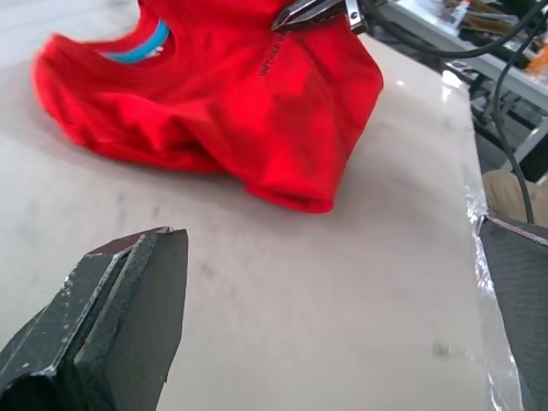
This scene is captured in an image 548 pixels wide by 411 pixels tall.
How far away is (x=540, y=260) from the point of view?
7.4 cm

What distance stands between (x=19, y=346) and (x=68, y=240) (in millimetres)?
120

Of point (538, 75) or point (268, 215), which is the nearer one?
point (268, 215)

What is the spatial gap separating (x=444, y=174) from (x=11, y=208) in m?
0.31

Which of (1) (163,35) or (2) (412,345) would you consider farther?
(1) (163,35)

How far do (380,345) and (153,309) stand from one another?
13.9 centimetres

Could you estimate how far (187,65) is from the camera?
297 mm

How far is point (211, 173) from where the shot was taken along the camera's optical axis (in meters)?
0.23

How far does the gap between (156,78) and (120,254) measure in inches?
9.01

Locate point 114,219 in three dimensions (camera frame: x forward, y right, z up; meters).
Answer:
(0.186, -0.067, -0.006)

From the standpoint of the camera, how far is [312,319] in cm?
18.5

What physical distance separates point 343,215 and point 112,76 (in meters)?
0.16

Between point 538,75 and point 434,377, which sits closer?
point 434,377

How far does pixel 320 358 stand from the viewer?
0.560 feet

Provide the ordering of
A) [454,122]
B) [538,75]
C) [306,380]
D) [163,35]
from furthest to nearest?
[538,75] > [454,122] > [163,35] > [306,380]

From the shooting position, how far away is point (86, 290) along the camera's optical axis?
0.07 metres

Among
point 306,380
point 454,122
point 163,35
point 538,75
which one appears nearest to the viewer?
point 306,380

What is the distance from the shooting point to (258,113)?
25.1cm

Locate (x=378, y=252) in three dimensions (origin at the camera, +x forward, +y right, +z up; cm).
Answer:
(24.1, 5.8, -2.6)

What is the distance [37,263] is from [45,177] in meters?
0.05

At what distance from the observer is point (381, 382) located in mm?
173

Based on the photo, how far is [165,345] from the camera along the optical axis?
0.268 feet

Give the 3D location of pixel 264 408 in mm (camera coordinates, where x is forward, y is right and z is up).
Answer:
(145, -3, -69)
